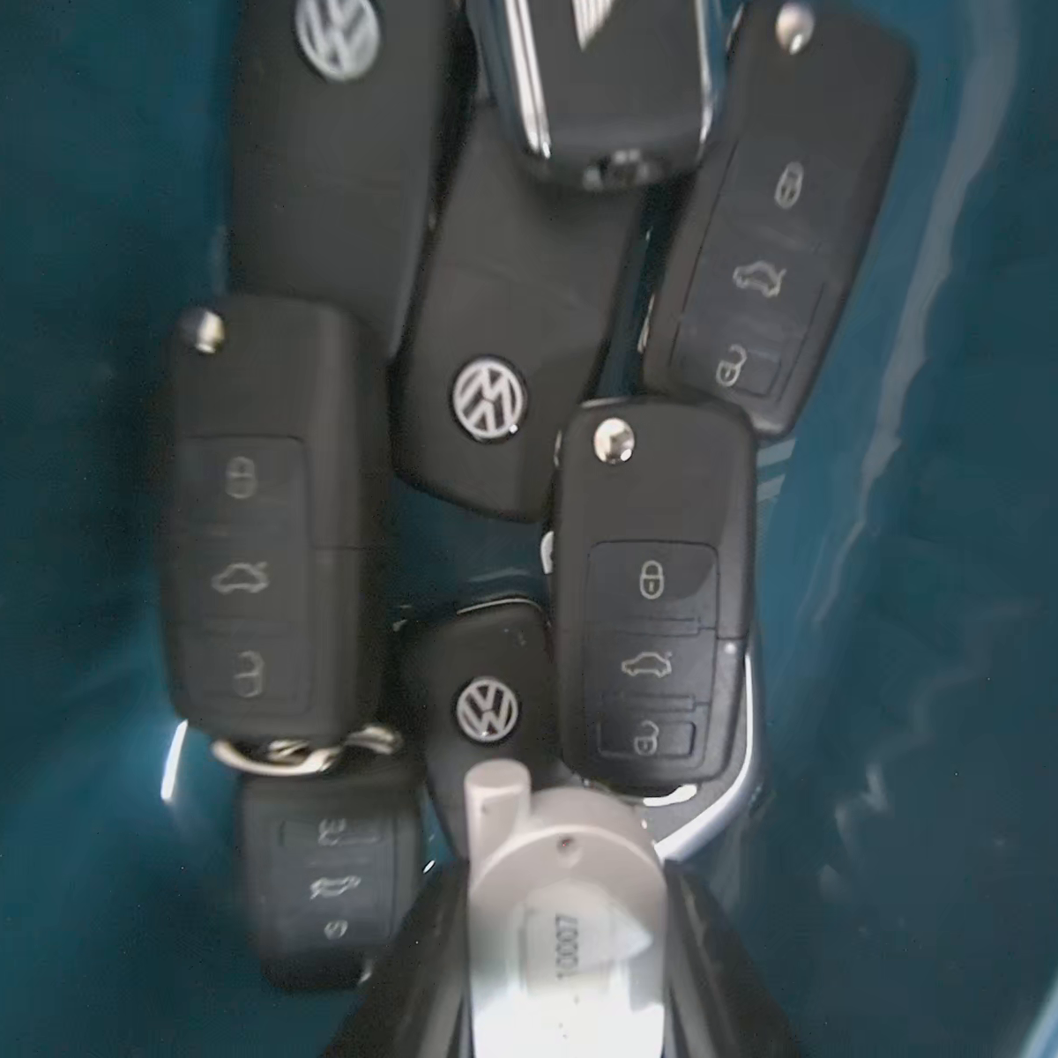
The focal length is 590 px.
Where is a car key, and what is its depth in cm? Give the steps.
Position in the image: (783, 200)
Edge pixels: (691, 186), (867, 242)
Apparent size = √((867 - 691)² + (242 - 186)²) = 185 px
Actual size ≈ 2.9 cm
Distance = focal length · actual size / apparent size = 590 · 2.9 / 185 = 9.2 cm
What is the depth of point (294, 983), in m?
0.109
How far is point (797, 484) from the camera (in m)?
0.119
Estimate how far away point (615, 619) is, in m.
0.095
